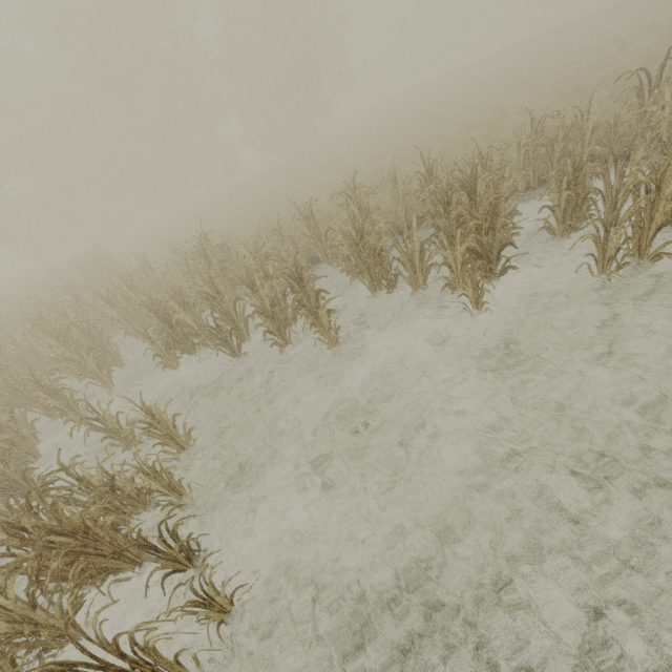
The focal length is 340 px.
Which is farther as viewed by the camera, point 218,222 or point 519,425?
point 218,222

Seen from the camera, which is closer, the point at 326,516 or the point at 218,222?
the point at 326,516

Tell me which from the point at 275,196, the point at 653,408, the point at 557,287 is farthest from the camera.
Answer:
the point at 275,196

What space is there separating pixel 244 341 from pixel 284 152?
27.2 meters

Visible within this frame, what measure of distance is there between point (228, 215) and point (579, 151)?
17.3 m

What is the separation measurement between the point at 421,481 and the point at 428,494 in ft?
0.56

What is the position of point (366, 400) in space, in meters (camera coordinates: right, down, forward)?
(0.49, 1.03, 5.34)

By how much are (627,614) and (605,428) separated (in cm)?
180

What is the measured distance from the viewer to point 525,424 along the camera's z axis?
4.19 meters

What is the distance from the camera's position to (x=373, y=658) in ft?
10.00

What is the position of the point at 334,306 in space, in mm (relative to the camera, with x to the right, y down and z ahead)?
(-36, -688, 7727)

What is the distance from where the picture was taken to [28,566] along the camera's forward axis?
3.18 meters

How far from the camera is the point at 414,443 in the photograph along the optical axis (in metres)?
4.52

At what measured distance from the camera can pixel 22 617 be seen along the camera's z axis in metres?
3.26

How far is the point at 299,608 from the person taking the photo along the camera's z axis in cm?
357

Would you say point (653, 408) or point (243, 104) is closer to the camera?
point (653, 408)

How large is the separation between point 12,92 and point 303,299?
3410 cm

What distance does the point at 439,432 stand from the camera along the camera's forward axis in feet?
14.8

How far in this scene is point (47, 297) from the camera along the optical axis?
15789 mm

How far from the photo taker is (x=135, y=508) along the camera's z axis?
482 cm

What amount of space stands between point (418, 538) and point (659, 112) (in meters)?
8.02

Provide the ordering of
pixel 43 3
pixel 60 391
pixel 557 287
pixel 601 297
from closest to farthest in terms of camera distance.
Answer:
1. pixel 601 297
2. pixel 557 287
3. pixel 60 391
4. pixel 43 3
